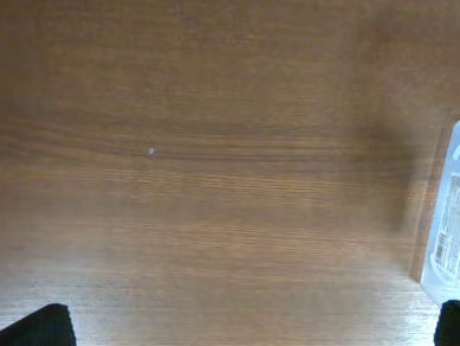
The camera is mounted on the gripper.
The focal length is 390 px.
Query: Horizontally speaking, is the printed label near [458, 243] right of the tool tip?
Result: yes
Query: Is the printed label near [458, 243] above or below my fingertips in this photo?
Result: above
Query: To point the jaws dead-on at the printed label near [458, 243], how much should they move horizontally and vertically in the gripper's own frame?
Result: right 6.1 inches, down 3.8 inches
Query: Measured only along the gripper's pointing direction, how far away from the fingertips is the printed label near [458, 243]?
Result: 6.9 inches
